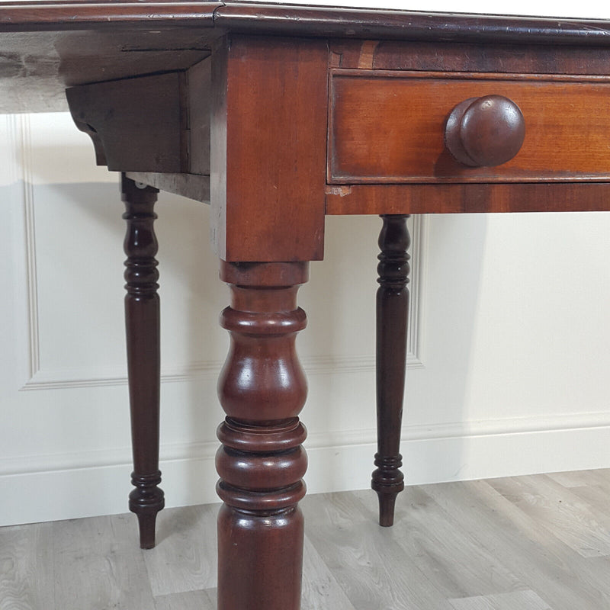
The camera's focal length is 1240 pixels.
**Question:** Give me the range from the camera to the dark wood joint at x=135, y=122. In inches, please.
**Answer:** 48.2 inches.

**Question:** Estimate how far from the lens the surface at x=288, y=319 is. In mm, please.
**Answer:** 984 millimetres.

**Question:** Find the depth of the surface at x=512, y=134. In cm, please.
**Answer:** 95.9 centimetres.

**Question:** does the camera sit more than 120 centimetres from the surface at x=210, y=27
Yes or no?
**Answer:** No.

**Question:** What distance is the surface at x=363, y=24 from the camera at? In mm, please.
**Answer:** 935 millimetres.

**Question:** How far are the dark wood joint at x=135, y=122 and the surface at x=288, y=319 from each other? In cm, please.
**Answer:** 34.5 centimetres.

